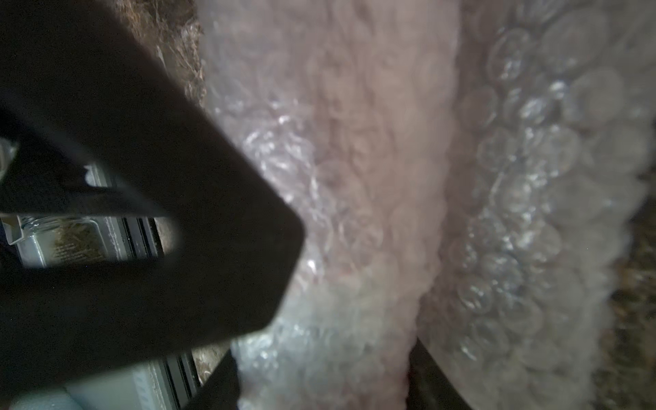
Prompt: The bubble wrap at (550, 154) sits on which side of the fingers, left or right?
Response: right

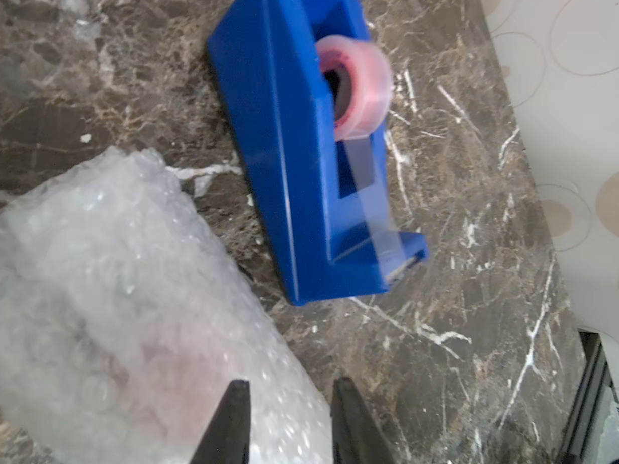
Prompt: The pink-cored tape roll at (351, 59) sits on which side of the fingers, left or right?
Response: right

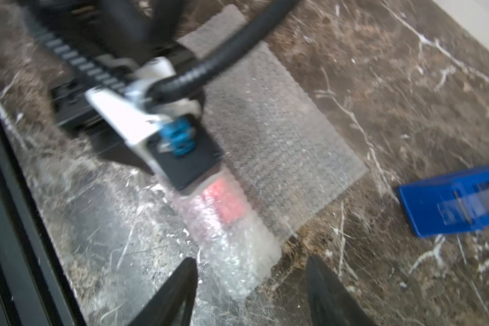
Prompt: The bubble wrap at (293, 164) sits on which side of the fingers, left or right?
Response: right

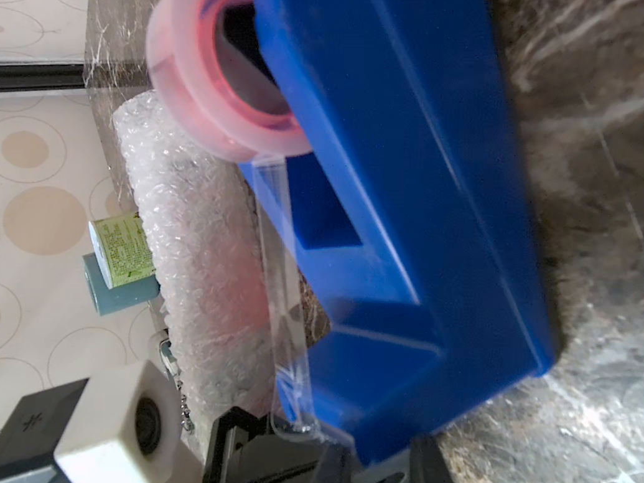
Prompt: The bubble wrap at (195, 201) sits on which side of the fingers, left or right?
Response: left

